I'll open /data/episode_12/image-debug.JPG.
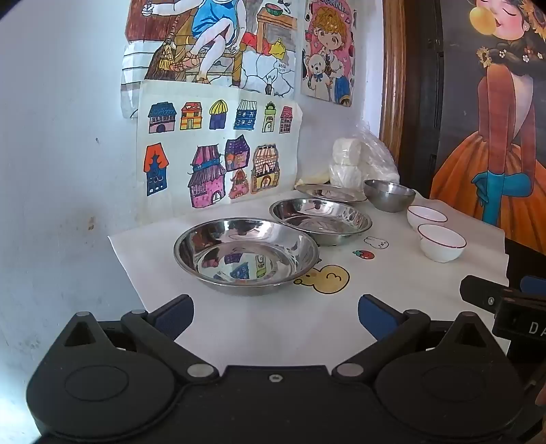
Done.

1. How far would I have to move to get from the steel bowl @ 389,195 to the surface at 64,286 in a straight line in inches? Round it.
Approximately 25 inches.
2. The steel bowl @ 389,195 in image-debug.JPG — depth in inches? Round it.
The steel bowl @ 389,195 in image-debug.JPG sits about 19 inches away.
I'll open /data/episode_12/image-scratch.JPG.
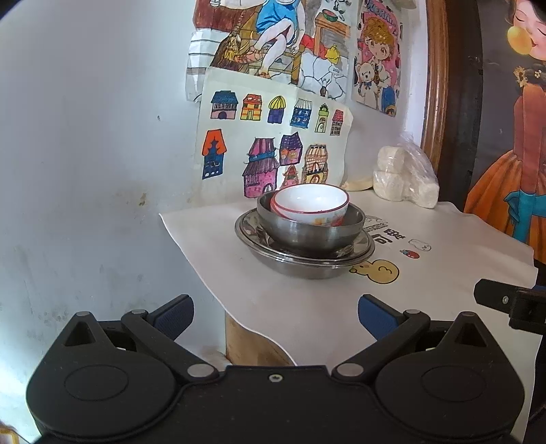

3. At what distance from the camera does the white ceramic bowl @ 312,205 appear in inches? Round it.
Close to 11 inches.
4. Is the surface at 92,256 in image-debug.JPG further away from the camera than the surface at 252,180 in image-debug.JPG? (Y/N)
N
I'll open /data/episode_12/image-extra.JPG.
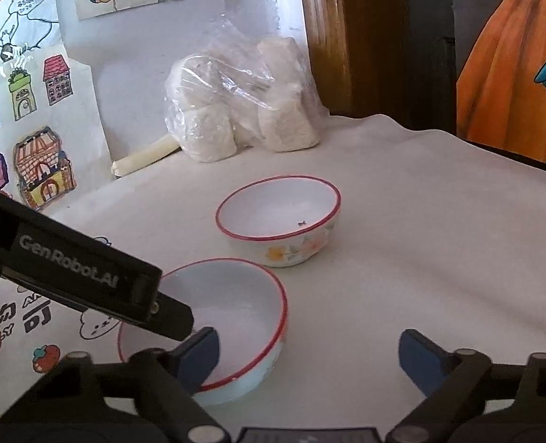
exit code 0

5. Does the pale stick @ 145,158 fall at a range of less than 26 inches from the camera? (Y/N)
Y
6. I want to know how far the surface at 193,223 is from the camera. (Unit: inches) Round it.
Roughly 12 inches.
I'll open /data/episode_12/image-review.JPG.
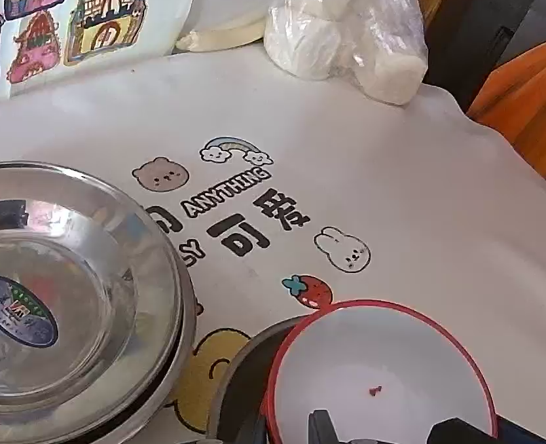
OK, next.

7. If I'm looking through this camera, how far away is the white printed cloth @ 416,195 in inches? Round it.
That's 17 inches.
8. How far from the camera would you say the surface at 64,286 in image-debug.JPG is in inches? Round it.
It's 12 inches away.
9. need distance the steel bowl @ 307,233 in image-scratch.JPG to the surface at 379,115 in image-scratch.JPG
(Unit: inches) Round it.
I get 22 inches.
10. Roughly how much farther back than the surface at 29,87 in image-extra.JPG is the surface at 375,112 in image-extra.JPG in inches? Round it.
It's 9 inches deeper.
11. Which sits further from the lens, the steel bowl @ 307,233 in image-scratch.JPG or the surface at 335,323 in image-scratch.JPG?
The steel bowl @ 307,233 in image-scratch.JPG, I'd say.
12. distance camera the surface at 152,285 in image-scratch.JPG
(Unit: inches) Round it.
16 inches from the camera.
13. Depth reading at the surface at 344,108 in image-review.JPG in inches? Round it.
20 inches.
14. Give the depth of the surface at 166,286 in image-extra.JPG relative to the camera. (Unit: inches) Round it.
Its depth is about 7 inches.
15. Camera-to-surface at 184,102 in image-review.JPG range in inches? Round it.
It's roughly 16 inches from the lens.
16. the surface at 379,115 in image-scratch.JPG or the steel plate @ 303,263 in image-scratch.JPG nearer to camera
It looks like the steel plate @ 303,263 in image-scratch.JPG is nearer.
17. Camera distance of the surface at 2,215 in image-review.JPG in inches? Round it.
Looks like 9 inches.
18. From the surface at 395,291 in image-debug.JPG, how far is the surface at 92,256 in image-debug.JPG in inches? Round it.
Estimated: 17 inches.
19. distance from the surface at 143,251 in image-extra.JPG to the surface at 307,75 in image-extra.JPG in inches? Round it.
That's roughly 12 inches.
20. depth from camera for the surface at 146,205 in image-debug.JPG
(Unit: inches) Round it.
The surface at 146,205 in image-debug.JPG sits about 15 inches away.
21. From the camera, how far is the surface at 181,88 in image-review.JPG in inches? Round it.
About 17 inches.
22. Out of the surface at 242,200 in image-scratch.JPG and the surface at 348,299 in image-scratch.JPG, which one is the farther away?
Probably the surface at 242,200 in image-scratch.JPG.
